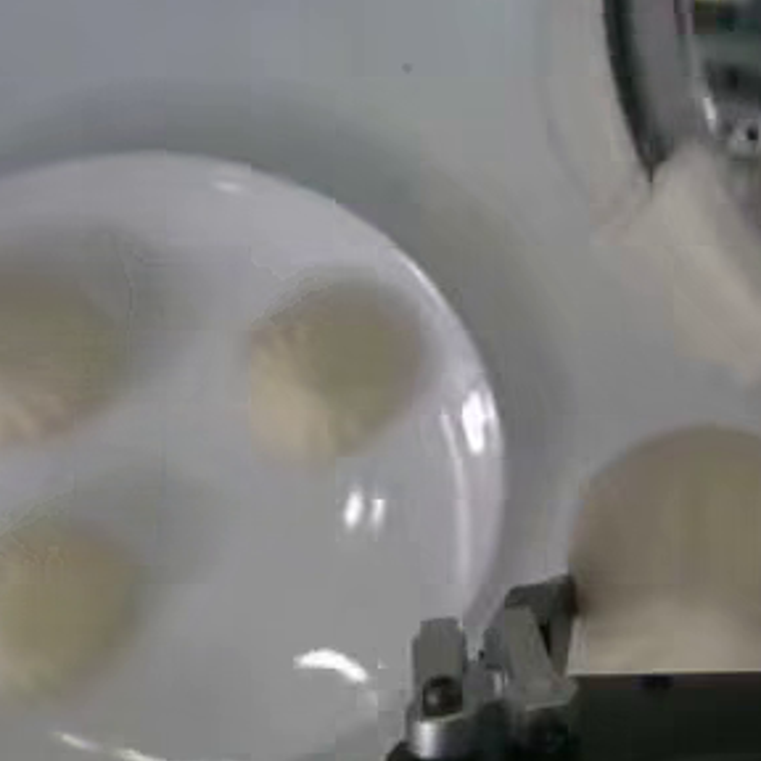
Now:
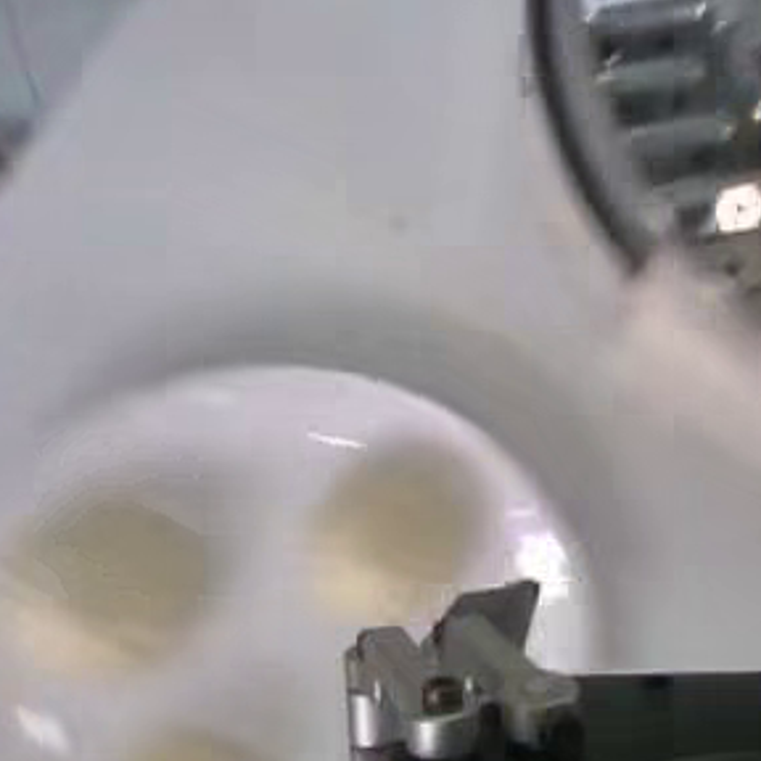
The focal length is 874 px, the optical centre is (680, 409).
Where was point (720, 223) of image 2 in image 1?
[737, 143]
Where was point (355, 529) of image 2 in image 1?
[290, 354]
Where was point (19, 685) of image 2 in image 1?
out of view
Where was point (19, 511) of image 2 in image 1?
out of view
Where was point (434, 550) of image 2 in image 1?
[365, 393]
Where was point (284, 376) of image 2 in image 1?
[258, 181]
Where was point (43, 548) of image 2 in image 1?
out of view
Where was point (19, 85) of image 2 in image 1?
out of view
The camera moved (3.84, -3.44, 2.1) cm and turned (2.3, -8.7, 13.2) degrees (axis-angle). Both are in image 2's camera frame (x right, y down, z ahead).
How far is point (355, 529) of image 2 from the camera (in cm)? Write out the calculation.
Match in image 1: (290, 354)
Lens distortion: small
With the camera's turn undone = (290, 354) rotated by (-2.3, 8.7, -13.2) degrees = (441, 462)
Parallax in x = 441 - 355 = 86 px
Pixels from centre = 441 - 680 = -239 px
Depth = (focal length * move right - pixels from centre * move ahead) / parallax = (874 * 3.84 - (-239) * 2.1) / 86 = (3356.16 - (-501.9)) / 86 = 3858.06 / 86 = 44.9 cm
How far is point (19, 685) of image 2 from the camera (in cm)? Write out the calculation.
Match in image 1: out of view, so can't triangulate
Depth by eye: about 42.0 cm
